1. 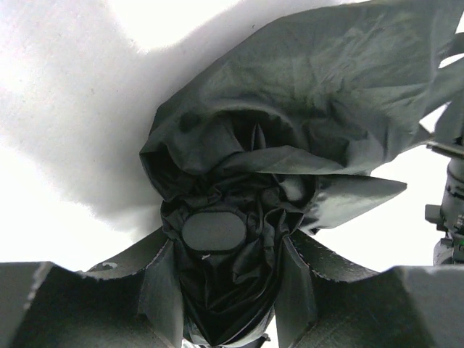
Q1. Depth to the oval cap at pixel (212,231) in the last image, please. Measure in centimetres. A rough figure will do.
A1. 11 centimeters

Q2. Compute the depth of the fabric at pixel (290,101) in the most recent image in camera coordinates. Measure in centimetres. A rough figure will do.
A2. 12 centimeters

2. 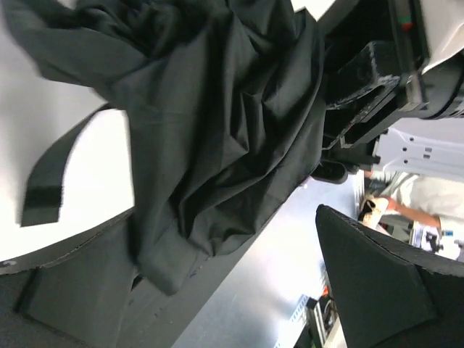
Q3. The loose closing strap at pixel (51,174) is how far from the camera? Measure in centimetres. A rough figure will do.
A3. 25 centimeters

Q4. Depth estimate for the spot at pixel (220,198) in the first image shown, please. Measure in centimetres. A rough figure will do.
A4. 11 centimeters

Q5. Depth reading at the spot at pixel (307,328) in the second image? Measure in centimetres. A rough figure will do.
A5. 82 centimeters

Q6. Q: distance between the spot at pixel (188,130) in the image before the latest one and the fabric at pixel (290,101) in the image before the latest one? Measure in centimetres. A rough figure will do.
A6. 5 centimeters

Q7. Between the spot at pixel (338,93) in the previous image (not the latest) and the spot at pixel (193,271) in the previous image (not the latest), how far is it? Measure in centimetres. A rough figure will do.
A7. 10 centimeters

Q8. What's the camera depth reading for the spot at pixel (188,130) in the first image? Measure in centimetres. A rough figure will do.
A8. 11 centimeters

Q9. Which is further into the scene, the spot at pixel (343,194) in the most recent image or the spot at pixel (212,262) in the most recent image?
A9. The spot at pixel (343,194) in the most recent image

